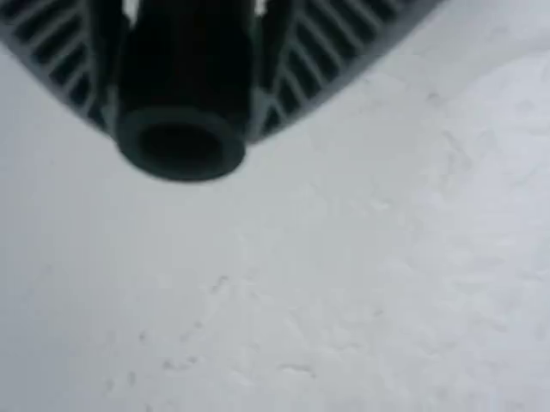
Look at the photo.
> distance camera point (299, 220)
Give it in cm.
23.9 cm
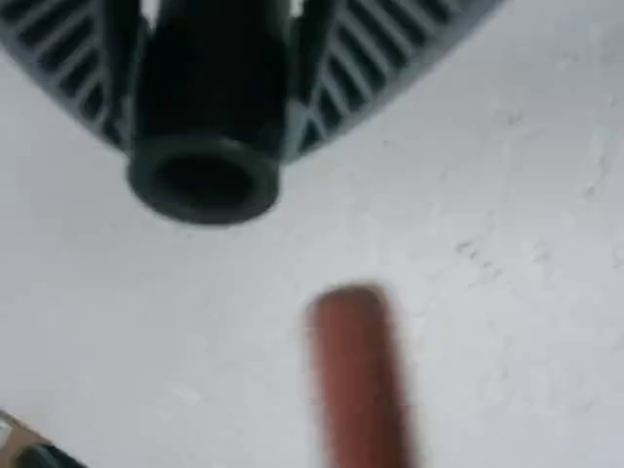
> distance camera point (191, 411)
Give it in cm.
20.8 cm
